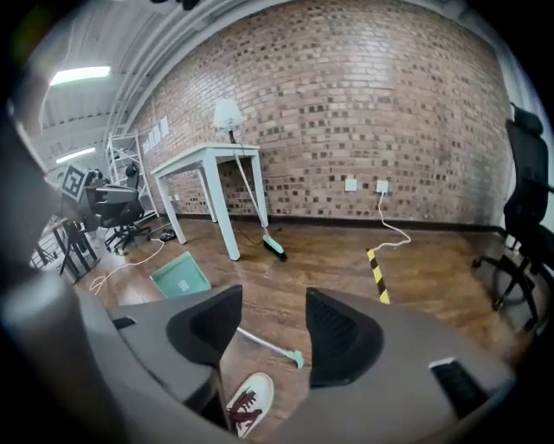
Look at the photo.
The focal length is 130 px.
(1) Quick one: point x=266, y=107 nearer the lens than point x=328, y=277? Return a boolean.
Solution: False
(2) please estimate depth for point x=297, y=338
I need it in m. Number only.
Solution: 0.373
(3) Need depth of point x=333, y=203 from the camera. I need it in m. Number only.
Solution: 0.993
